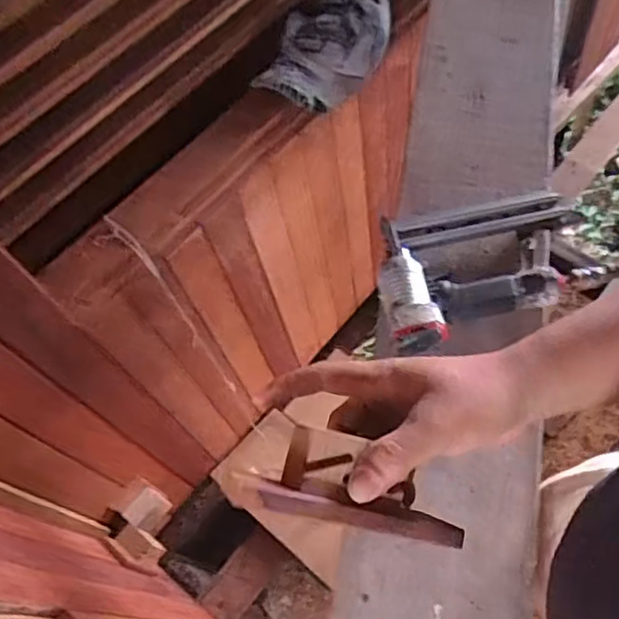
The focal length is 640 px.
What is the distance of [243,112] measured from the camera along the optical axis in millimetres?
919

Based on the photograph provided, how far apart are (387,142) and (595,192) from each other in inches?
67.54

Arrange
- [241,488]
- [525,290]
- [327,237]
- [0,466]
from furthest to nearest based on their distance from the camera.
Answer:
[327,237]
[0,466]
[525,290]
[241,488]

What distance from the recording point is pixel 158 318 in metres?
0.911

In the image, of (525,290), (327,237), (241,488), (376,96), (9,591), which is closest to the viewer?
(241,488)

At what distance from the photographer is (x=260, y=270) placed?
1061 mm

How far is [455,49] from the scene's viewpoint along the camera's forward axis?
877 millimetres

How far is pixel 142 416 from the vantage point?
3.378ft

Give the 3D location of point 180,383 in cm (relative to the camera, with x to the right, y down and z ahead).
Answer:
(-20.4, 12.0, 104.8)

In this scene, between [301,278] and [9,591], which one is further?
[301,278]

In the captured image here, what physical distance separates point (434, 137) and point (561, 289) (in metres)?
0.279

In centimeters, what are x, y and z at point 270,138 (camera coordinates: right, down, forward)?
(-5.2, -23.7, 91.1)

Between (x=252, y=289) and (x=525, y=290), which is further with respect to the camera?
(x=252, y=289)

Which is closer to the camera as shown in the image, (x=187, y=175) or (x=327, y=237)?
(x=187, y=175)

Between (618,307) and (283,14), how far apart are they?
0.799 m

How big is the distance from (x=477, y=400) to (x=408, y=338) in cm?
30.4

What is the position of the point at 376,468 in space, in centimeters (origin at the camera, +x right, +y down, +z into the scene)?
(3.6, 8.4, 33.3)

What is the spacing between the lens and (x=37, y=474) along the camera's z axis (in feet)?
2.951

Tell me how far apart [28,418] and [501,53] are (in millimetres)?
788

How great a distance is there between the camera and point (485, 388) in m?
0.352

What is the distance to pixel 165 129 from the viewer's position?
47.78 inches

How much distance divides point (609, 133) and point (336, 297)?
3.101 feet

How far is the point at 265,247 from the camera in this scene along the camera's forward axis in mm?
1043
